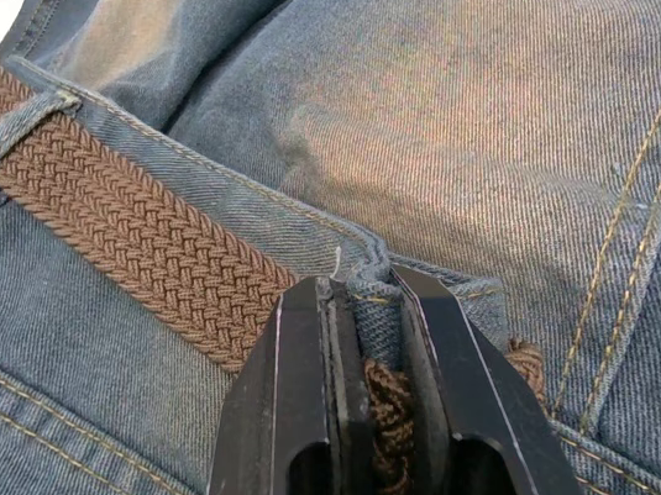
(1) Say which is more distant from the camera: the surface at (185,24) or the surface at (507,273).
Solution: The surface at (185,24)
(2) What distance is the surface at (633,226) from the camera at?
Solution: 10.1 centimetres
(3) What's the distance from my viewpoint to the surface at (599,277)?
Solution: 9.7 centimetres
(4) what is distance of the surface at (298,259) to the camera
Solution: 11.1 centimetres
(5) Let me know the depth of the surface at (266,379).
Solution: 6.4 centimetres
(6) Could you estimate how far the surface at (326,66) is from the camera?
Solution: 16.0 centimetres
